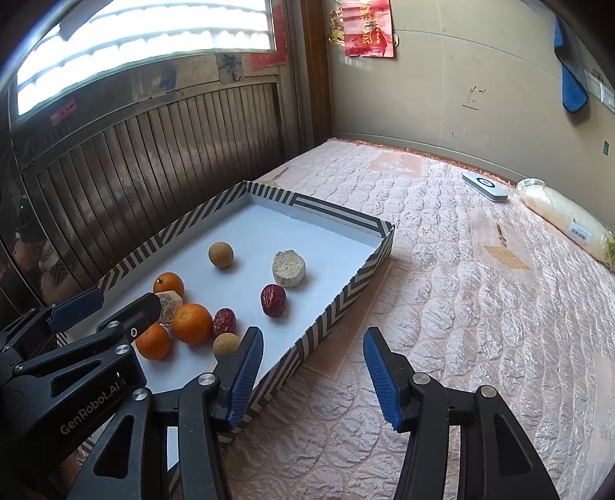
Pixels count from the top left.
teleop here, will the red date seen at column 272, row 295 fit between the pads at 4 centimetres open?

yes

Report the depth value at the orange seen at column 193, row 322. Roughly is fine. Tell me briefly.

Somewhere near 16 centimetres.

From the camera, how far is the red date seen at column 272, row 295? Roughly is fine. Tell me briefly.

Depth: 19 centimetres.

